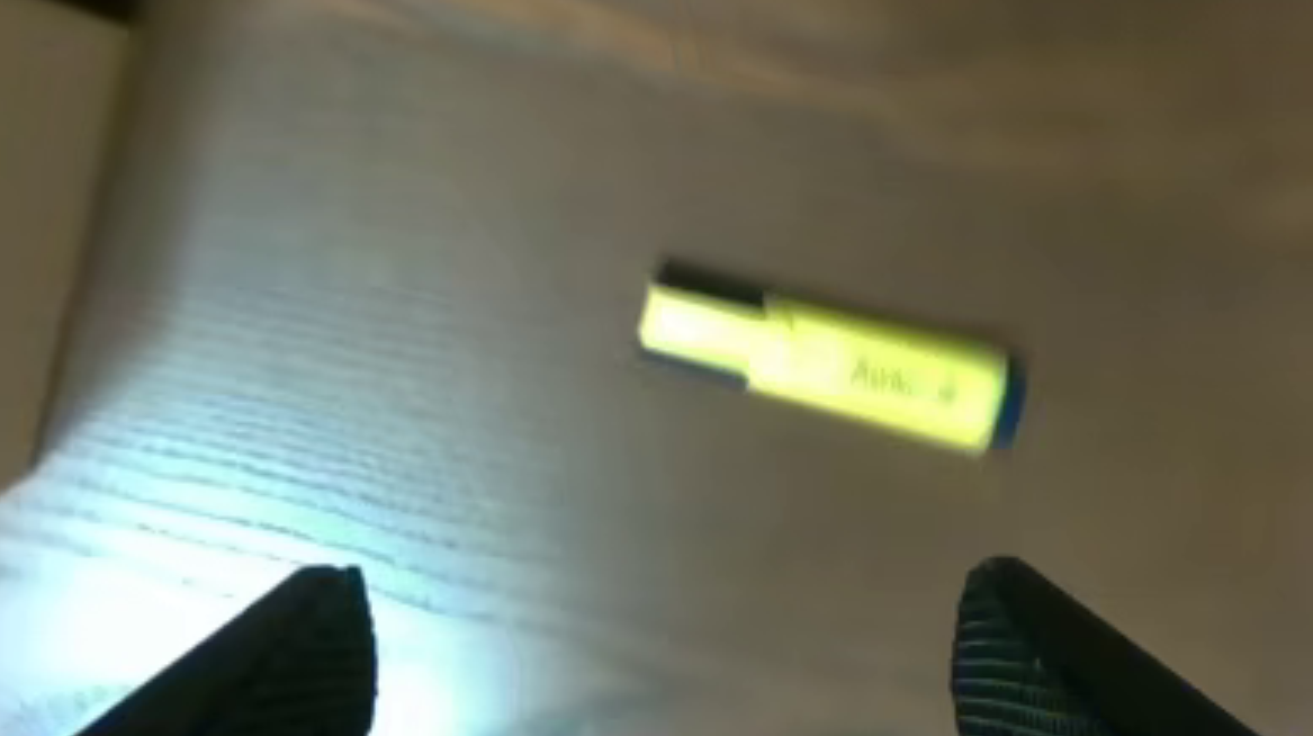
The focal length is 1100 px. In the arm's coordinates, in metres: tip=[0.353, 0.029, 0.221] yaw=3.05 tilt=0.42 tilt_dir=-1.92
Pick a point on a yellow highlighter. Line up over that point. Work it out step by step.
Yellow highlighter: at (919, 383)
Going straight down, the gripper lands at: (575, 345)
Error right in the image ≈ 0.100 m
Error up in the image ≈ -0.011 m
Image right, in the arm's axes = (cos(yaw), sin(yaw)) = (cos(3.05), sin(3.05)) = (-0.996, 0.091)
Image up, in the arm's axes = (-sin(yaw), cos(yaw)) = (-0.091, -0.996)
Move = error right * image right + error up * image up = 0.100 * (-0.996, 0.091) + (-0.011) * (-0.091, -0.996) = (-0.099, 0.020) m
New position = tip + move = (0.353, 0.029) + (-0.099, 0.020) = (0.254, 0.049) m
Length of the move = sqrt((-0.099)^2 + 0.020^2) = 0.101 m
Lined up before the move (within 0.02 m)? 0.101 >= 0.02, so no
